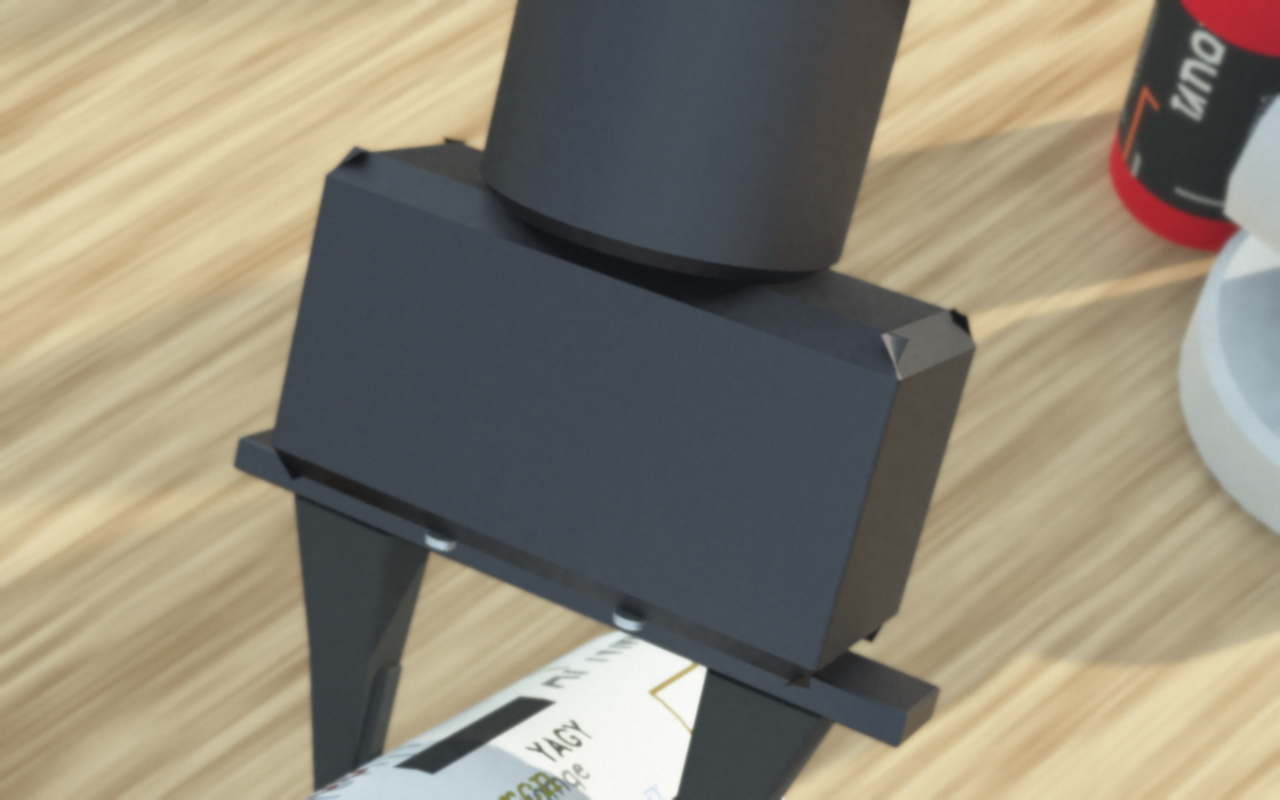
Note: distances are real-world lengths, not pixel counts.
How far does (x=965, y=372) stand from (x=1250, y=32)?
0.958 feet

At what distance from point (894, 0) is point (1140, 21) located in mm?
425

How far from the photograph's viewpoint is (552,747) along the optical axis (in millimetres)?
370

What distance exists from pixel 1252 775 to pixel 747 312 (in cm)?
32.1

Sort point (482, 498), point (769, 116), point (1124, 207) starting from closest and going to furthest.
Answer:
1. point (769, 116)
2. point (482, 498)
3. point (1124, 207)

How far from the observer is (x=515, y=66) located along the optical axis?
330mm

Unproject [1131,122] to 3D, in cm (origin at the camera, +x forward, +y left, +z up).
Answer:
(66.5, -14.3, 8.1)

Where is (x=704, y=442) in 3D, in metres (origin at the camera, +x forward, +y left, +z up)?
(0.330, -0.009, -0.006)

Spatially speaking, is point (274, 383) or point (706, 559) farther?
point (274, 383)

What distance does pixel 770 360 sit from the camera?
0.323 m

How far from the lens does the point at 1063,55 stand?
71.8cm

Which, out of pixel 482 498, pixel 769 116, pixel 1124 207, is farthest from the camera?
pixel 1124 207

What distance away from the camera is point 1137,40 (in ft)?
2.366

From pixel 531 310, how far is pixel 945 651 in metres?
0.298

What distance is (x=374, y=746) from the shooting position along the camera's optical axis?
38.4cm

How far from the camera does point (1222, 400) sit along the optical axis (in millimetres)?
614

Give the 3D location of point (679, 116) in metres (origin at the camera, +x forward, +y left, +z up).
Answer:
(0.315, -0.005, 0.039)

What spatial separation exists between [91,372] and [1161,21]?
316 millimetres

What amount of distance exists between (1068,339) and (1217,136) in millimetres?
72

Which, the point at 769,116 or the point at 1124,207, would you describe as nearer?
the point at 769,116

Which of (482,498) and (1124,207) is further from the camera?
(1124,207)

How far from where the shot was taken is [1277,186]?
1.837 ft

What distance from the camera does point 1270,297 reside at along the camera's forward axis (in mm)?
627
